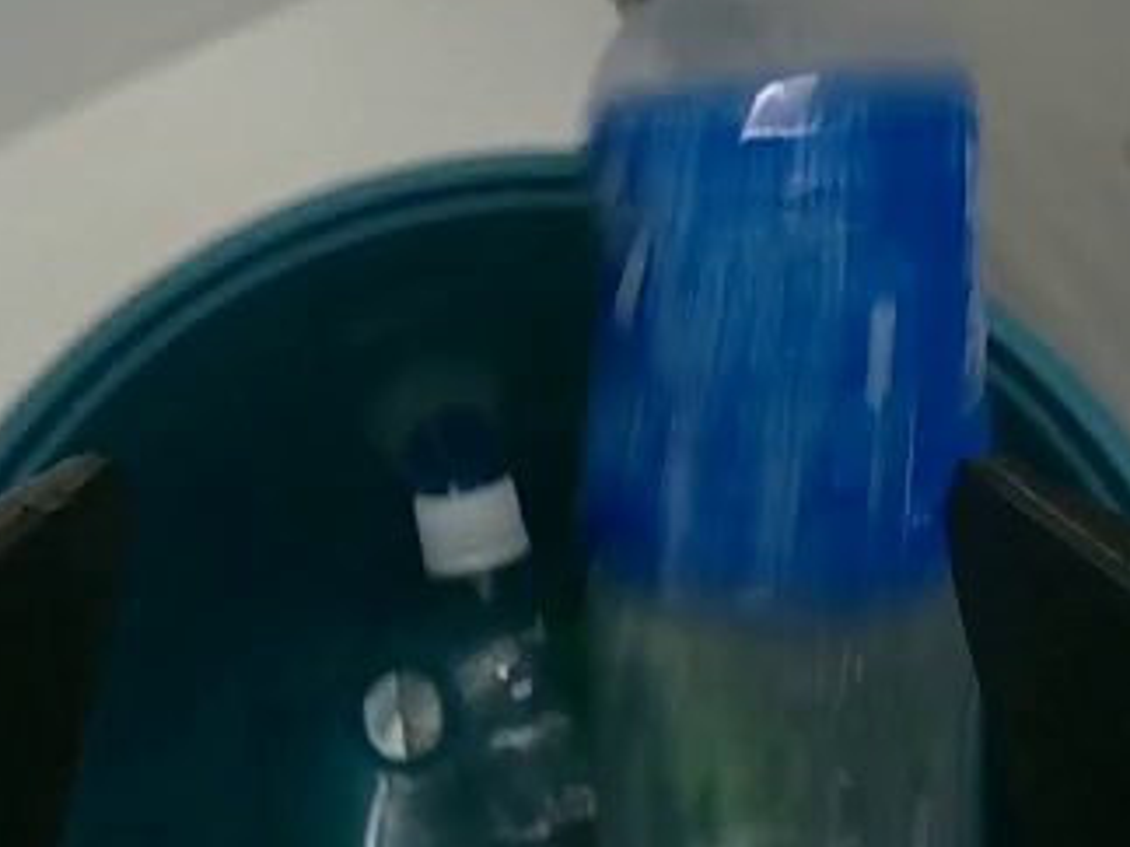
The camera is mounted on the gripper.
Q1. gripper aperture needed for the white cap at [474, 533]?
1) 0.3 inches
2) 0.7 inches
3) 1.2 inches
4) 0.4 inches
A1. 3)

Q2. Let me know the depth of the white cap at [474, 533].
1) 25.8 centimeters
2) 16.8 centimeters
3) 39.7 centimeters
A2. 3)

